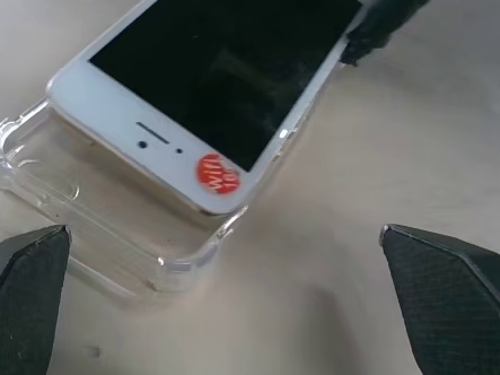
Give me the longest visible dimension of the red sticker. Measure in centimetres. Answer in JSON.
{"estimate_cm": 1.2}
How far back from the lens is the case? Measure in centimetres. Answer in JSON.
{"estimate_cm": 11.0}
need distance the case to the red sticker
Measure in centimetres. Answer in JSON.
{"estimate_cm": 2.8}
